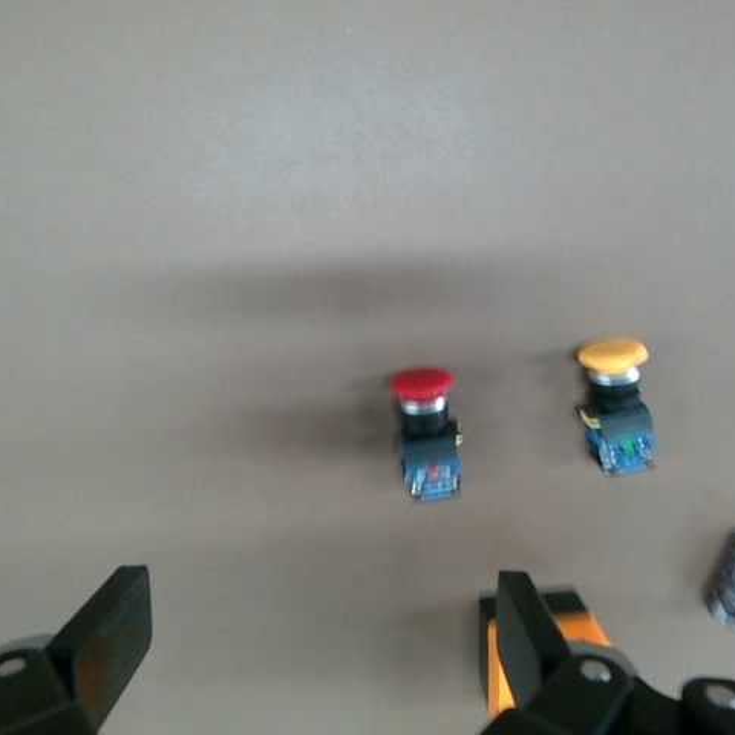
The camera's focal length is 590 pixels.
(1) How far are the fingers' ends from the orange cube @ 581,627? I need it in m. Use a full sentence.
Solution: The orange cube @ 581,627 is located 0.292 m from the end effector's fingertips.
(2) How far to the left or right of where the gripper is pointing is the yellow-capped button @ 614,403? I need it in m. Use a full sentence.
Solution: The TCP must translate sideways to align with the yellow-capped button @ 614,403, by 0.163 m to the right.
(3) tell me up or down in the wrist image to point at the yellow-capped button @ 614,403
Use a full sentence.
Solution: In the gripper's camera frame, the direction toward the yellow-capped button @ 614,403 is up.
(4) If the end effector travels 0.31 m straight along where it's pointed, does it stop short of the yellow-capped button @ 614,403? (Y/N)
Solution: N
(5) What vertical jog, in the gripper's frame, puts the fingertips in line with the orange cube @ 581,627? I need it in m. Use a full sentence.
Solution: The TCP, moving up or down in the tool frame to center on the orange cube @ 581,627, needs to go 0.135 m down.
